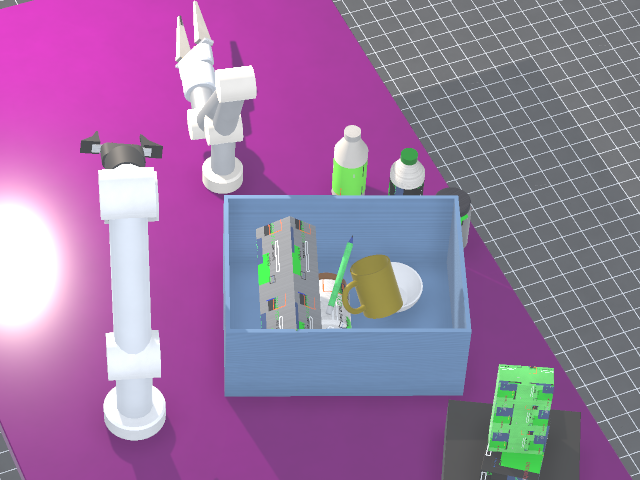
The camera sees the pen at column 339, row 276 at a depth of 4.17 m.
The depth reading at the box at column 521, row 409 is 3.87 m.
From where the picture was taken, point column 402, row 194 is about 4.37 m away.
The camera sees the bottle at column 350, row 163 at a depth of 4.37 m.
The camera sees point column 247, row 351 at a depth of 4.06 m.
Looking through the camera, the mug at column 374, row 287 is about 4.16 m away.
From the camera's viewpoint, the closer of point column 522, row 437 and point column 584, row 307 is point column 522, row 437.
